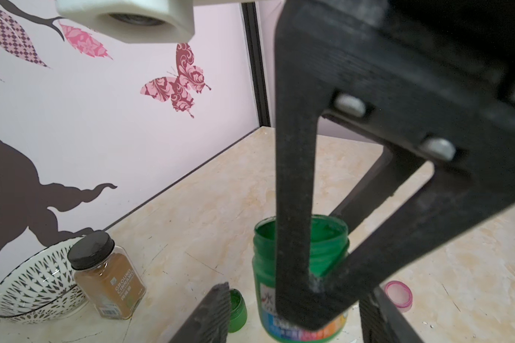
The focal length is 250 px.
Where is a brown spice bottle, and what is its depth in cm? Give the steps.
Pixel: (106, 276)
Opposite edges: (80, 239), (133, 311)
Span in the image = sqrt((133 - 80)^2 + (311 - 239)^2) = 89 px
Physical span ≈ 10.9 cm
Distance = focal length * physical span / span in the image = 250 * 10.9 / 89 = 30.6 cm
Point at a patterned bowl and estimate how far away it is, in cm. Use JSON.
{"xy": [37, 294], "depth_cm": 33.9}
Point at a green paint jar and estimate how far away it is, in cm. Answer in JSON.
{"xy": [337, 251], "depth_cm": 8.1}
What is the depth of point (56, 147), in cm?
43.3
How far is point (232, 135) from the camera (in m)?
0.792
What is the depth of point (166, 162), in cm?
61.0
